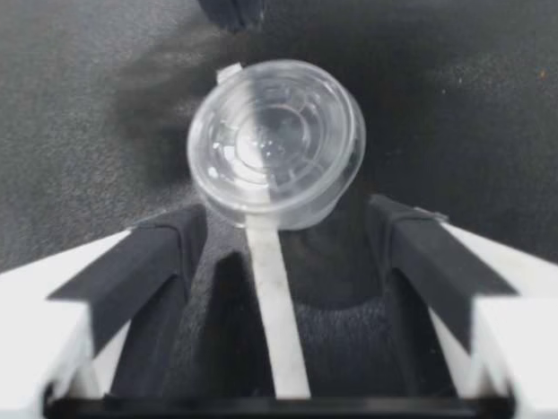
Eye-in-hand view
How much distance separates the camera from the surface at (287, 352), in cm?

14.7 centimeters

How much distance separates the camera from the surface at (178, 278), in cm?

11.0 centimeters

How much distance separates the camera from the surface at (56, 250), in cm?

17.7 centimeters

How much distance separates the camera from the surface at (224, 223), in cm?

16.7 centimeters

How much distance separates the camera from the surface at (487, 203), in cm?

15.1 centimeters

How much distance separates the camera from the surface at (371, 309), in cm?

14.7 centimeters

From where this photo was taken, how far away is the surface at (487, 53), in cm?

17.0 centimeters

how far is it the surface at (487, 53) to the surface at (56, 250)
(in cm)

14.3 centimeters

